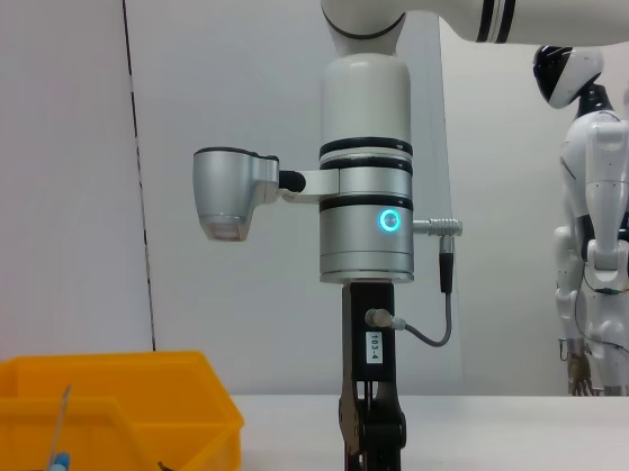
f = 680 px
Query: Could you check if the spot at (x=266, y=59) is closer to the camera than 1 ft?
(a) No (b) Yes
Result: a
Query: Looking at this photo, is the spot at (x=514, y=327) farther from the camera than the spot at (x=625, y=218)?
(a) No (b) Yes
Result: b
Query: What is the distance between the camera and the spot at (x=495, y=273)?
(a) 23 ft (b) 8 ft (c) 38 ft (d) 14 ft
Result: b
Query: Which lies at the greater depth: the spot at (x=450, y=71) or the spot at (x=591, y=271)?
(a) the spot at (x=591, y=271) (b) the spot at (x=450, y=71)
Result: b
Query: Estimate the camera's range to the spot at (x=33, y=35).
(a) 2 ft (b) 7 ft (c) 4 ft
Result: a
